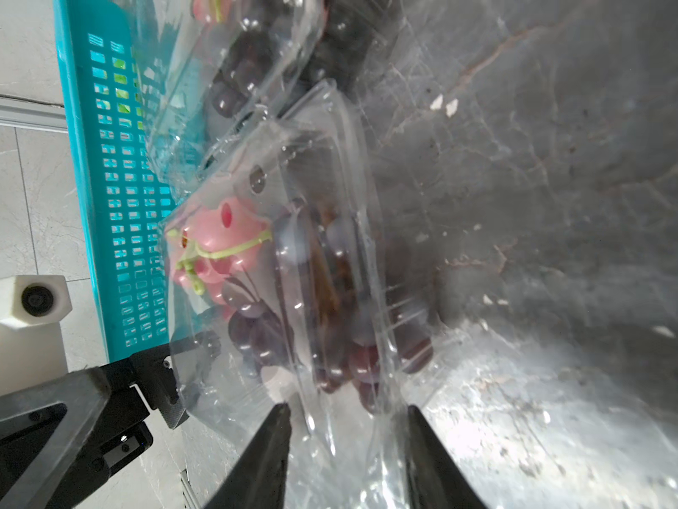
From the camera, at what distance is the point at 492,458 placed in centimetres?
11.8

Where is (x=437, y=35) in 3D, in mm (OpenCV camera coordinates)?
(41, -84, 117)

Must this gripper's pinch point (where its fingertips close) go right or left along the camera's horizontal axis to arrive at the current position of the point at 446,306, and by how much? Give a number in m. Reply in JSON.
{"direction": "right", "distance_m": 0.045}

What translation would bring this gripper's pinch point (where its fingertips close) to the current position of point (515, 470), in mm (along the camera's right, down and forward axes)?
(67, 30, 17)

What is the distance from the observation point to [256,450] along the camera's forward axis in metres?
0.065

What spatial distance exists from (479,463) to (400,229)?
4.08 inches

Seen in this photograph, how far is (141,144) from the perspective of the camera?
0.852 ft

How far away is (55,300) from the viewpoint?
0.661 ft

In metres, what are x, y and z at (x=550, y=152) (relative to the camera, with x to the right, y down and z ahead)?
(0.071, -0.032, 0.093)

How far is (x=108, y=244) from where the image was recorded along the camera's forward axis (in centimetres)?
25.5

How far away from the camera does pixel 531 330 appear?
102mm

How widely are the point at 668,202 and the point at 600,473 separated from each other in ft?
0.271

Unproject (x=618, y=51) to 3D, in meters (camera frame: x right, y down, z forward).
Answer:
(0.080, -0.054, 0.079)

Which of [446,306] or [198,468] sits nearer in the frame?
[446,306]

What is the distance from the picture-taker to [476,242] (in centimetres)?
11.4

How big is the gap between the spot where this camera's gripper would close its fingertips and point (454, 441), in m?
0.069

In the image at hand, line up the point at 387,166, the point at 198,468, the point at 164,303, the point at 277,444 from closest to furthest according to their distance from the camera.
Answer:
the point at 277,444, the point at 387,166, the point at 164,303, the point at 198,468

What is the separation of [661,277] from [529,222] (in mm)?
36

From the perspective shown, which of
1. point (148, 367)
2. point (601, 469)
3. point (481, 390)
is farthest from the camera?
point (148, 367)

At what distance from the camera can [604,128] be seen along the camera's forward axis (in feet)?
0.271

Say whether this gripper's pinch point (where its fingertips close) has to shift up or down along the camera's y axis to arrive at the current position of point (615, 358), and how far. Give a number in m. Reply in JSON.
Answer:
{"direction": "up", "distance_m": 0.021}

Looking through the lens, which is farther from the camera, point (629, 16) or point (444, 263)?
point (444, 263)

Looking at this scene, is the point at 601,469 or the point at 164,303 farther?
the point at 164,303

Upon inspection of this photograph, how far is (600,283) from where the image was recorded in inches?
3.42

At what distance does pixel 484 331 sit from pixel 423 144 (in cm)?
8.0

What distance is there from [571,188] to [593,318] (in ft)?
0.130

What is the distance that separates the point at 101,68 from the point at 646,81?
1.058 feet
